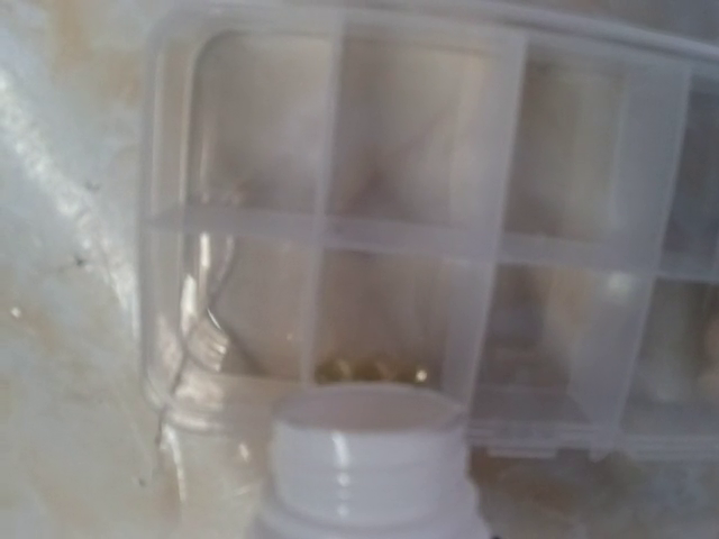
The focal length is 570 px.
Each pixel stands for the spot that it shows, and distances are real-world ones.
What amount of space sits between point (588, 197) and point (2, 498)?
0.14m

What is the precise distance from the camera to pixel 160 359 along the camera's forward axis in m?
0.10

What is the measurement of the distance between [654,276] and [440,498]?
61mm

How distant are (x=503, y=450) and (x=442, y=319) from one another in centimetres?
3.1

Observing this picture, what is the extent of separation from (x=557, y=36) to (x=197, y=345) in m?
0.09

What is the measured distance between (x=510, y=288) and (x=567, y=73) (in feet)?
0.13

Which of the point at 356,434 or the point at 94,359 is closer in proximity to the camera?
the point at 356,434

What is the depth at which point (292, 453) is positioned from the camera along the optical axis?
0.07m

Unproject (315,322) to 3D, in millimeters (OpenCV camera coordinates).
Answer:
(-7, 9, 103)

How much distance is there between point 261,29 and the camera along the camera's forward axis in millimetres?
91

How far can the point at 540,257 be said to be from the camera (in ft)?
0.33

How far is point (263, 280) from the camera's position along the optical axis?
0.10 meters

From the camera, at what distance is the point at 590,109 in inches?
3.70

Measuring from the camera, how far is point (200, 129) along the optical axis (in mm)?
94

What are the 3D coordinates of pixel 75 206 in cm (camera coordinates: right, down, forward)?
(-5.0, -1.2, 9.7)

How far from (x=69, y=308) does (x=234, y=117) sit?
0.05 metres

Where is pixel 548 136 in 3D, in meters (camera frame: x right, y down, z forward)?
(0.034, -0.023, 0.095)

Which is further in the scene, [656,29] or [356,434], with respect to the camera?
[656,29]

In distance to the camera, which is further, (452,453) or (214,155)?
(214,155)

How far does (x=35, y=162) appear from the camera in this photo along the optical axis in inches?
3.74

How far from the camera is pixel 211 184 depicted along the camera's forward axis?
97mm
